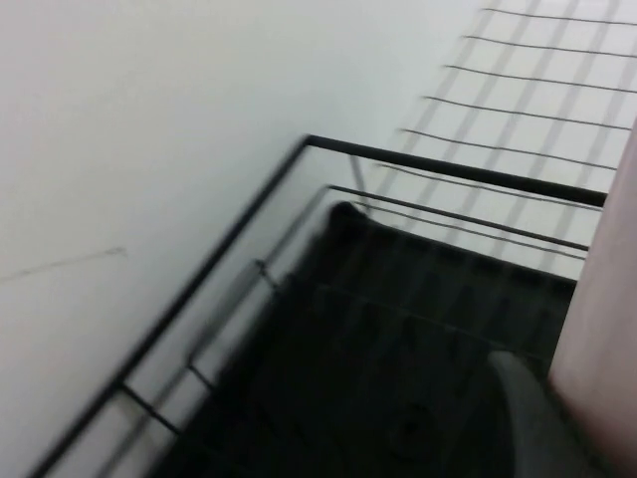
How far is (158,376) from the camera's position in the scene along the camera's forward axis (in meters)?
0.386

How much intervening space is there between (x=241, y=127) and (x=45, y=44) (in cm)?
13.5

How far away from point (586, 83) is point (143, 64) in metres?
0.439

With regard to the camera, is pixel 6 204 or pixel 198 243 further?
pixel 198 243

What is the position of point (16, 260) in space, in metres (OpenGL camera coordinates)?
(-0.134, -0.007, -0.269)

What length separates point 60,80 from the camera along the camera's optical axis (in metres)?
0.256

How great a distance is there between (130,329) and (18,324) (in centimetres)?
7.4

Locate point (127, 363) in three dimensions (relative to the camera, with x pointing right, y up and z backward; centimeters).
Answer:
(-11.2, -6.9, -35.3)

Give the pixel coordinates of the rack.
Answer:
(378, 330)

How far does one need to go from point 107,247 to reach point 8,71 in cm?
10.2

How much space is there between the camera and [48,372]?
0.309 meters

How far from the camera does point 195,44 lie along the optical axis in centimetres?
31.1

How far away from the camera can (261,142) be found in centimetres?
38.7

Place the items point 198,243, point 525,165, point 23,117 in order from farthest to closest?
point 525,165 → point 198,243 → point 23,117

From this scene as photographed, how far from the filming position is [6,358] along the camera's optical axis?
11.20 inches

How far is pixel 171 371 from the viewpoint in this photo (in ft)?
1.299

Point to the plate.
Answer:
(609, 300)

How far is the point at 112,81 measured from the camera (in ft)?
0.911

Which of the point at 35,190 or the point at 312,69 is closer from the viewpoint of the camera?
the point at 35,190
